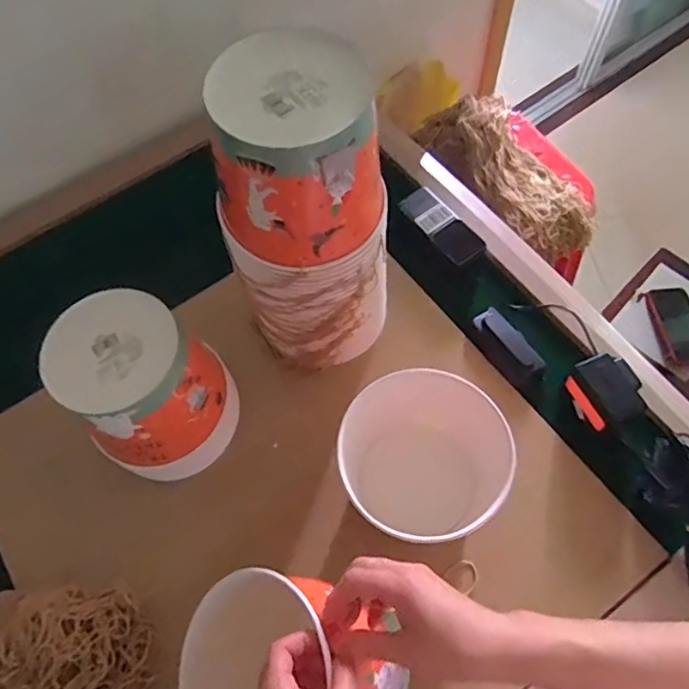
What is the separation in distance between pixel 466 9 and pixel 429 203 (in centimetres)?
76.3

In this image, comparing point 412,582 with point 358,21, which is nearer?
point 412,582

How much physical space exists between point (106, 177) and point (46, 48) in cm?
19.6

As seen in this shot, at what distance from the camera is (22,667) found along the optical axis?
50.8cm

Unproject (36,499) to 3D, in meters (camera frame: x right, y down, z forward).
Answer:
(-0.383, 0.193, 0.698)

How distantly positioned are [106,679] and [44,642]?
0.236 ft

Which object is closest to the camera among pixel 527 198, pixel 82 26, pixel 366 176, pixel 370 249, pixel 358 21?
pixel 366 176

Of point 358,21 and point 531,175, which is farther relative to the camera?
point 358,21

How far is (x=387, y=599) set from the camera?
0.397 m

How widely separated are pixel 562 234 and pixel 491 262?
0.926 feet

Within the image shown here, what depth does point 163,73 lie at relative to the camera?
89.7 cm

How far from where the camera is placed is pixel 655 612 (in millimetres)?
586

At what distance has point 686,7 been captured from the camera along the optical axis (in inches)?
76.13

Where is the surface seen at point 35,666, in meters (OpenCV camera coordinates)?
(-0.282, 0.294, 0.512)

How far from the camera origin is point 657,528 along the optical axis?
606 millimetres

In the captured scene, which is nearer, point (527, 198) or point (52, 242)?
point (52, 242)

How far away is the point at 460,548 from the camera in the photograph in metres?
0.616

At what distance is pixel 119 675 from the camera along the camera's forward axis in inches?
21.63

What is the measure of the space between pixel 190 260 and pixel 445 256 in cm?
44.5

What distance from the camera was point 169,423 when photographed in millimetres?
553

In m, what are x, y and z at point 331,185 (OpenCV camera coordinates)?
(-0.010, -0.125, 0.440)

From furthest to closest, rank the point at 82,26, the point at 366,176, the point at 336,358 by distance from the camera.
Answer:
the point at 82,26, the point at 336,358, the point at 366,176
